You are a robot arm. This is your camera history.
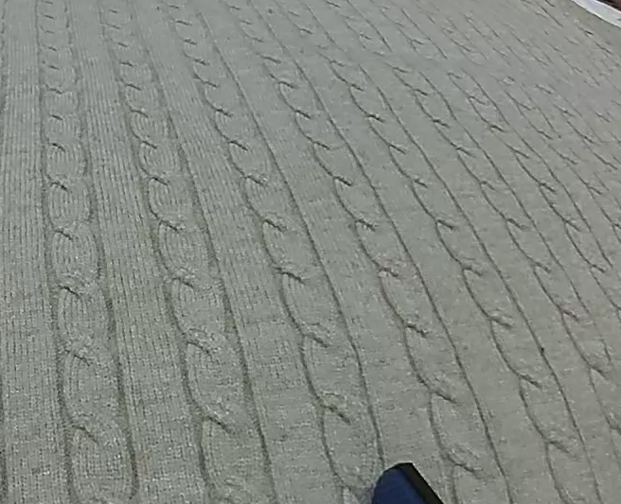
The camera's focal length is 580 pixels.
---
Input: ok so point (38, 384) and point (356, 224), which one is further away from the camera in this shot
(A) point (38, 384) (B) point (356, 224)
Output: (B)
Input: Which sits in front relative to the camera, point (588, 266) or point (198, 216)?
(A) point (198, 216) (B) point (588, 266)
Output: (A)
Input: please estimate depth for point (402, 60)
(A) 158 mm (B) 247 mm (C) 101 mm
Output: (B)
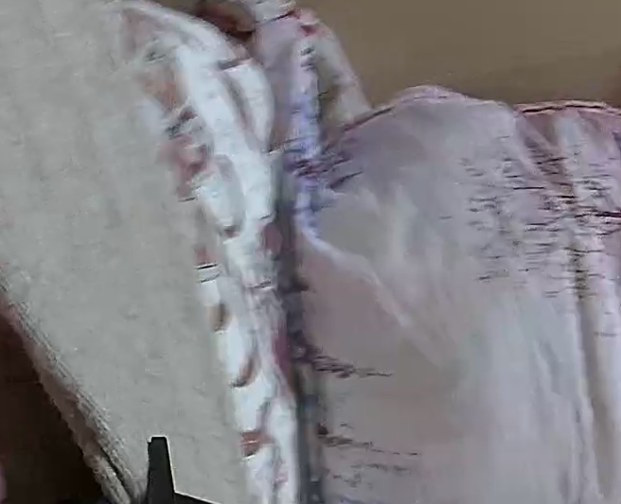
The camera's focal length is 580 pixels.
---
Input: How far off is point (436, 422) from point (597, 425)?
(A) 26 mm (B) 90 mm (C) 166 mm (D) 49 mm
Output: (B)
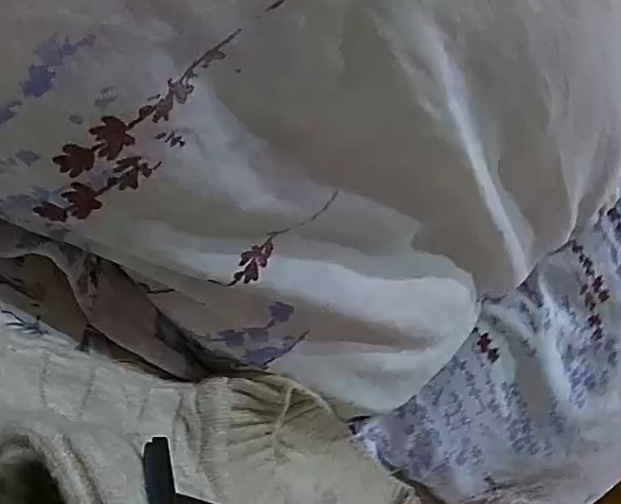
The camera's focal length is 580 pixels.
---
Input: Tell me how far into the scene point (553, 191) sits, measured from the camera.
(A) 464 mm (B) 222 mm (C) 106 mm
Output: (B)
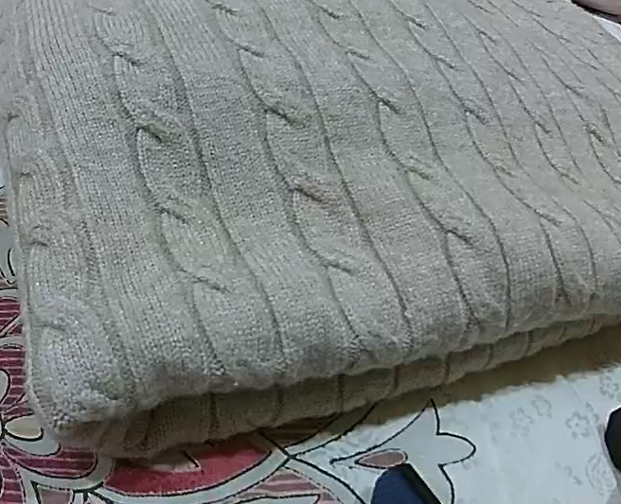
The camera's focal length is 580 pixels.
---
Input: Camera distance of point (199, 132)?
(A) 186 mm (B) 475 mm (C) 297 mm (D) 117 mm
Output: (D)
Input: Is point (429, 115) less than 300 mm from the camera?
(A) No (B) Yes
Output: (B)
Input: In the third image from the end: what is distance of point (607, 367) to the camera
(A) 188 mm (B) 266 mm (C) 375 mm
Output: (B)
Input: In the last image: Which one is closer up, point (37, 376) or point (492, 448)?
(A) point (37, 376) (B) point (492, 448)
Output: (A)
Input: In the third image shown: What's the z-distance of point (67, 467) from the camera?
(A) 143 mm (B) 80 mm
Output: (B)
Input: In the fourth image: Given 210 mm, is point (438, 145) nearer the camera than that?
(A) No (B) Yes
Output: (B)
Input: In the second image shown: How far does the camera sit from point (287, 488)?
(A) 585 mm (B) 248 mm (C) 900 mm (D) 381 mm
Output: (B)
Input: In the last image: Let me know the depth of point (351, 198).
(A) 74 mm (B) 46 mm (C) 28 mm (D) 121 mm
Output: (D)
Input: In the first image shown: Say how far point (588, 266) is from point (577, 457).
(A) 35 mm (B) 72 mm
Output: (B)
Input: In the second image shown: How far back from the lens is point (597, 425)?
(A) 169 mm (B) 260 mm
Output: (B)
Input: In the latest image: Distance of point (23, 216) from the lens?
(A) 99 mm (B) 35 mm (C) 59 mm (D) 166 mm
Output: (A)
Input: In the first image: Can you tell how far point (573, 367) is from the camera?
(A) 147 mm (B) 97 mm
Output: (A)
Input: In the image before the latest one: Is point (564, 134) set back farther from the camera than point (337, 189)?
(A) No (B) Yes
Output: (B)
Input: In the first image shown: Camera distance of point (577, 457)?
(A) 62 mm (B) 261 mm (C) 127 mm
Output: (C)
